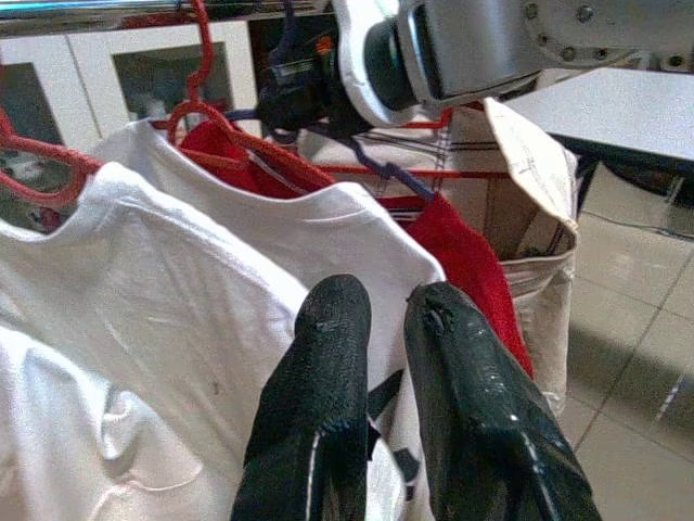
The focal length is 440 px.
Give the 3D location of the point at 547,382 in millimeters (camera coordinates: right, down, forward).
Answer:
(235, 147, 527)

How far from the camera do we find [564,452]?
0.191 feet

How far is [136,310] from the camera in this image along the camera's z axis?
0.264 metres

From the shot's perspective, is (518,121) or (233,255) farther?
(518,121)

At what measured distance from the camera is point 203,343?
263mm

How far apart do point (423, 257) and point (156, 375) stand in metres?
0.184

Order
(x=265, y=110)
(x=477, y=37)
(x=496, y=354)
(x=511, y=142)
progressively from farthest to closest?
(x=511, y=142) > (x=265, y=110) > (x=477, y=37) > (x=496, y=354)

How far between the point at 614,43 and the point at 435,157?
326mm

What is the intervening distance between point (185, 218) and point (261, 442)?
19.0cm

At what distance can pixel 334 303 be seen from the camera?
81 millimetres

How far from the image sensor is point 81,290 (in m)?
0.270

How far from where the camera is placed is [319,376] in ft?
0.212

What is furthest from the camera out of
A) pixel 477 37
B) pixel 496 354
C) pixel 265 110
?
pixel 265 110

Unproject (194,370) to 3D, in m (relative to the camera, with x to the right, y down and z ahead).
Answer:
(-0.098, 0.069, 0.276)

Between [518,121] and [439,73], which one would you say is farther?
[518,121]

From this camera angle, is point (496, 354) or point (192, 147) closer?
point (496, 354)

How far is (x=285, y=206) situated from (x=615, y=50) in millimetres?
185

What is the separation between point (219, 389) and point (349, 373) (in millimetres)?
233

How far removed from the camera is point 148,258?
24.4 centimetres

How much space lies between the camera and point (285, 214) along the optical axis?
28.1 centimetres

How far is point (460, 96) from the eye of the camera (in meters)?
0.223

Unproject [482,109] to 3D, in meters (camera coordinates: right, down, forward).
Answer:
(0.136, -0.156, 0.456)

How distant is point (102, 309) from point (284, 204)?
0.129m
